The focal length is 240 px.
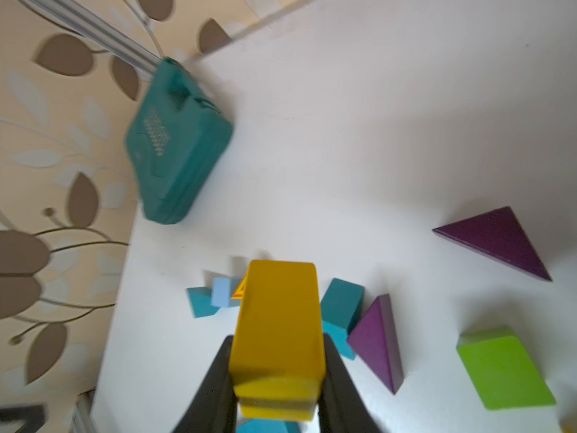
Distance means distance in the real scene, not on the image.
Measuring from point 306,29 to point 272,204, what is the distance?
8.15 inches

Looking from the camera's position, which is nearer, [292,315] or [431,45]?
[292,315]

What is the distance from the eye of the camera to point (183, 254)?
36.5 cm

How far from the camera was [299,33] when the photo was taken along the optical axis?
0.999 feet

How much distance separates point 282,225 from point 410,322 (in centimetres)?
14.1

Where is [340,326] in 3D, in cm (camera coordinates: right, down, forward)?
(3.9, 7.7, 18.7)

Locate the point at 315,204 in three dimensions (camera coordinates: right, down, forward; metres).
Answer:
(0.027, -0.012, 0.249)

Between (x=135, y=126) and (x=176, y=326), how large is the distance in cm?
34.3

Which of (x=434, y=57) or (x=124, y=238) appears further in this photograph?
(x=124, y=238)

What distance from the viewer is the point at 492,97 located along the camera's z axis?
18.2 cm

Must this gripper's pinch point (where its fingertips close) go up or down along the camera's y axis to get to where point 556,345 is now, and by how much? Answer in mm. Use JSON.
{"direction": "down", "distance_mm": 19}

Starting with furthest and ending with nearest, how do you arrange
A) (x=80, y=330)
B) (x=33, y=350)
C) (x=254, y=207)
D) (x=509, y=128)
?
(x=80, y=330) → (x=33, y=350) → (x=254, y=207) → (x=509, y=128)

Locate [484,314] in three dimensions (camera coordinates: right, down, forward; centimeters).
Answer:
(12.6, 5.9, 16.6)

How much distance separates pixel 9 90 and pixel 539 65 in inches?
27.95

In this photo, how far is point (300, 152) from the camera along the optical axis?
0.27 meters

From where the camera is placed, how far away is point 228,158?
34.3cm

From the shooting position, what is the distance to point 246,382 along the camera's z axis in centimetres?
7.5

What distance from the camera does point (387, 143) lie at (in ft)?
0.72

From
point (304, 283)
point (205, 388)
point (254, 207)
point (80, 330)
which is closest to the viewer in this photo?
point (205, 388)

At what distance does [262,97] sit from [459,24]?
0.690ft

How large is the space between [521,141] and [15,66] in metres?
0.71

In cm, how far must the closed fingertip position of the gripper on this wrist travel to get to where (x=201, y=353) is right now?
26.4

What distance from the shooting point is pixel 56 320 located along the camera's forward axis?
487mm

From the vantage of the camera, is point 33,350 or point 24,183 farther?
point 33,350

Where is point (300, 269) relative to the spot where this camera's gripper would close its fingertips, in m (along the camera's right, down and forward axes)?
(0.010, -0.029, 0.005)

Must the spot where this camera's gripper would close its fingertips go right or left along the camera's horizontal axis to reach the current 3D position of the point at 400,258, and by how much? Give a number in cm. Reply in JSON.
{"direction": "right", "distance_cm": 9.3}

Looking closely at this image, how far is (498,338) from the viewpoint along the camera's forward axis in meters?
0.14
